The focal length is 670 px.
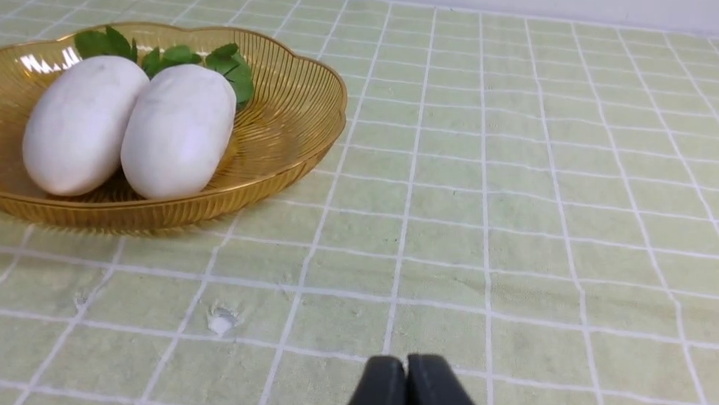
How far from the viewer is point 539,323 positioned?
1.083 feet

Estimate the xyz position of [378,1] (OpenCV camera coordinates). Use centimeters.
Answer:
(2.1, -21.9, 74.4)

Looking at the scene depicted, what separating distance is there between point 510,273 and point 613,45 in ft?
1.345

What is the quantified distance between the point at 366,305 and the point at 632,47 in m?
0.479

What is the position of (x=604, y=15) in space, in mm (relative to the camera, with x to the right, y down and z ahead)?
(266, -202, 729)

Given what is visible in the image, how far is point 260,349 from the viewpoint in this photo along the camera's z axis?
1.001 ft

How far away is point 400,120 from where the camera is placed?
1.678ft

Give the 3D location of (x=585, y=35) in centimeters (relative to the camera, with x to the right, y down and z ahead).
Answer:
(23.3, -17.2, 69.3)

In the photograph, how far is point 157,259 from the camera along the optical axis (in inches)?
14.00

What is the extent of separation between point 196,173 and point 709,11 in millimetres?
594

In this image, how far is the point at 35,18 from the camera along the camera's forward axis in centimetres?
63.8

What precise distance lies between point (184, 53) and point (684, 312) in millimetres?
375

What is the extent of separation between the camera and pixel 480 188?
43.5 cm

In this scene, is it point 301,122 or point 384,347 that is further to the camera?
point 301,122

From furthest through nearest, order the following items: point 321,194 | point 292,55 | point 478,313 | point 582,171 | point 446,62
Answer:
1. point 446,62
2. point 292,55
3. point 582,171
4. point 321,194
5. point 478,313

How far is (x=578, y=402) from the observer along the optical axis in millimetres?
289

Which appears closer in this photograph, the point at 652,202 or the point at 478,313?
the point at 478,313

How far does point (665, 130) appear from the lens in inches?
20.57

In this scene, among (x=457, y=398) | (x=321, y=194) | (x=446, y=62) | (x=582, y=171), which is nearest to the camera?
(x=457, y=398)

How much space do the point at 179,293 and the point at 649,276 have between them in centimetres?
25.3

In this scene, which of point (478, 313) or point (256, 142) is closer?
point (478, 313)

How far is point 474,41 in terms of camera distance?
661mm

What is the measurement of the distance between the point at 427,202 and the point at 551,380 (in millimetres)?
151
